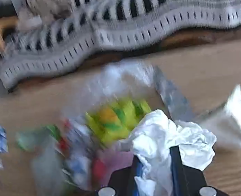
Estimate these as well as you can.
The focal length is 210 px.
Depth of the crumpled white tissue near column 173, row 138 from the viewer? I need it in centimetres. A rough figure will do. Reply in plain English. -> The estimated depth of the crumpled white tissue near column 173, row 138 from the camera is 12 cm.
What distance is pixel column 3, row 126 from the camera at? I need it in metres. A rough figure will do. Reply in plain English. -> From the viewpoint of this photo, pixel column 3, row 126 is 0.44 m away.
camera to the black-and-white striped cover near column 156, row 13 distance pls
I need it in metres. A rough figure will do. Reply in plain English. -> The distance from the camera to the black-and-white striped cover near column 156, row 13 is 0.86 m.
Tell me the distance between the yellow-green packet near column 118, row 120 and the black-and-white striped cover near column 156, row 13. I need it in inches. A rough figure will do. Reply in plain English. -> The direct distance between the yellow-green packet near column 118, row 120 and the black-and-white striped cover near column 156, row 13 works out to 30 in.
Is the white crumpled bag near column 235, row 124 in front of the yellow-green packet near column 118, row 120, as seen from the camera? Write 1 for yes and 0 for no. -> 1
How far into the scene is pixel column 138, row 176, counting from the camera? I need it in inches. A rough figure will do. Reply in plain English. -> The depth of pixel column 138, row 176 is 4 in.
